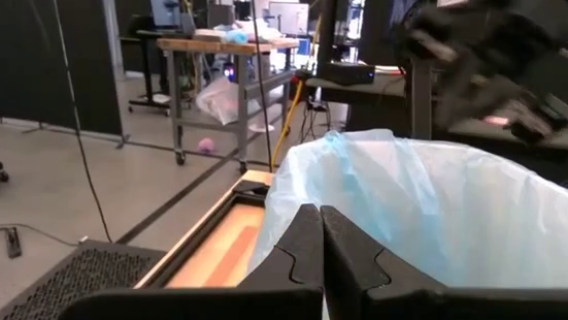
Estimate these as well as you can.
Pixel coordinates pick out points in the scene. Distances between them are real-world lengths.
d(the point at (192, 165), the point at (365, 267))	2.89 m
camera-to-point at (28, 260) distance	1.67 m
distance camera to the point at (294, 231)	0.08 m
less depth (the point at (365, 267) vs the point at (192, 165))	The point at (365, 267)
